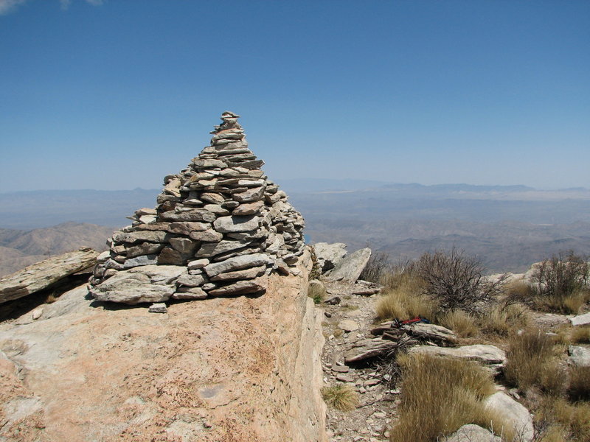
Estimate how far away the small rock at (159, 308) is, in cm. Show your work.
Edges: (148, 308), (167, 308)
Real size ~ 33.1 cm
Size in the image = 167 - 148 = 19 px
Focal length ~ 320 px
Depth = focal length * real size / size in the image = 320 * 33.1 / 19 = 557.5 cm
